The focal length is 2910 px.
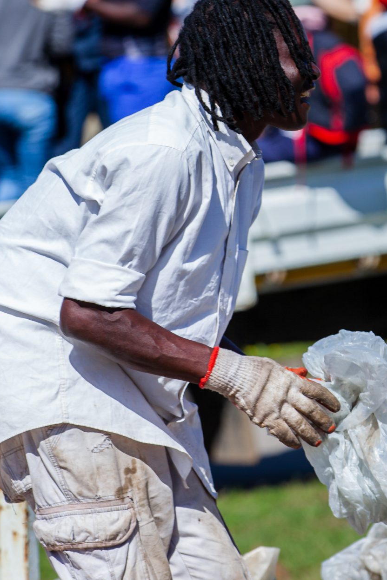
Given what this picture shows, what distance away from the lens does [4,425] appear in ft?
19.4

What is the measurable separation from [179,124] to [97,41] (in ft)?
25.8

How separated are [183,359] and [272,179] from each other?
27.2 feet

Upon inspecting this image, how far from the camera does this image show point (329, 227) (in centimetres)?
1449

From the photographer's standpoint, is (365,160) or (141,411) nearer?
(141,411)

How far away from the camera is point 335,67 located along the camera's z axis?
13.6 meters

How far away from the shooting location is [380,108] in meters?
15.8

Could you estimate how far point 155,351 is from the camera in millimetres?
5692

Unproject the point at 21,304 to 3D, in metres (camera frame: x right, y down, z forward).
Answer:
(-0.35, 0.03, 5.95)

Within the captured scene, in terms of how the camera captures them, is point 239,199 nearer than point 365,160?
Yes

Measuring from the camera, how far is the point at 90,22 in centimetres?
1382

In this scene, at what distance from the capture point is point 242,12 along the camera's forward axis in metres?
6.05

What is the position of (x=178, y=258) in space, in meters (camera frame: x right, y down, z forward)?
(-0.03, -0.06, 5.86)

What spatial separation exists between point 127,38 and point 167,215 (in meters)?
7.81

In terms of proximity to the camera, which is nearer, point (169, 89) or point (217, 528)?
point (217, 528)

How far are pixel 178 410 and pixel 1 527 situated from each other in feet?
7.00

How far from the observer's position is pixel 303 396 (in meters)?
5.87

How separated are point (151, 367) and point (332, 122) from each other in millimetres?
8284

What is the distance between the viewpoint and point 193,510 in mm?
6249

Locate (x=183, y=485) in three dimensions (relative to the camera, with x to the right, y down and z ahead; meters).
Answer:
(-0.02, 0.42, 6.26)

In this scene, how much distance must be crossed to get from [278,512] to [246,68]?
8.71 metres
